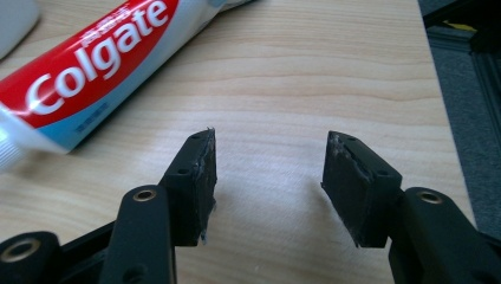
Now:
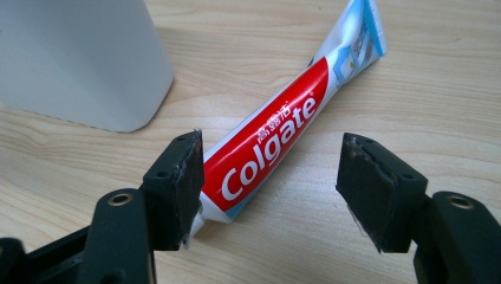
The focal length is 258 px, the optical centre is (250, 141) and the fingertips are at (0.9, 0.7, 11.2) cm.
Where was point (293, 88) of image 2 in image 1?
out of view
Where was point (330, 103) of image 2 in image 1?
[212, 32]
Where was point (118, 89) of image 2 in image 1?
out of view
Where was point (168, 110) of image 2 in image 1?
[27, 49]
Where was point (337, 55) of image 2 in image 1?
out of view
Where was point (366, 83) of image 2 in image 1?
[257, 14]
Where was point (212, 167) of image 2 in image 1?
[15, 74]
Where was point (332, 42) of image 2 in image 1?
out of view
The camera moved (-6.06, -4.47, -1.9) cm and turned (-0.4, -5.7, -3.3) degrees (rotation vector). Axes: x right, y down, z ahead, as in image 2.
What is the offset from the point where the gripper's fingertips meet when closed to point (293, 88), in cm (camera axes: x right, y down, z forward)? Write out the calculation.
Same point in image 1: out of view, so can't triangulate
Estimated depth ≈ 14.5 cm
Right of the camera = (x − centre x) × depth ÷ focal length = (293 − 250) × 14.5 ÷ 258 = 2.4 cm
Down from the camera = (y − centre y) × depth ÷ focal length = (88 − 141) × 14.5 ÷ 258 = -3.0 cm
From the fingertips = (right, down, depth) − fingertips = (2.4, -3.0, 14.5) − (0.9, 0.7, 11.2) = (1.5, -3.7, 3.3) cm
Is that point where the fingertips would close? no
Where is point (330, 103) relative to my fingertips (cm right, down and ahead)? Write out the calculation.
Same point in image 1: (212, 32)
Lens distortion: small
Without the rotation = (212, 32) rotated by (0.4, 5.7, 3.3) degrees = (244, 30)
Parallax in x = 244 − 330 = -86 px
Pixels from centre = 244 − 250 = -6 px
Depth = (focal length × move right − pixels from centre × move ahead) ÷ parallax = (258 × (-6.06) − (-6) × (-1.9)) ÷ (-86) = (-1563.48 − 11.4) ÷ (-86) = -1574.88 ÷ (-86) = 18.3 cm
Right of the camera = (x − centre x) × depth ÷ focal length = (330 − 250) × 18.3 ÷ 258 = 5.7 cm
Down from the camera = (y − centre y) × depth ÷ focal length = (103 − 141) × 18.3 ÷ 258 = -2.7 cm
From the fingertips = (right, down, depth) − fingertips = (5.7, -2.7, 18.3) − (0.9, 0.7, 11.2) = (4.8, -3.4, 7.1) cm
Is that point where the fingertips would close? no
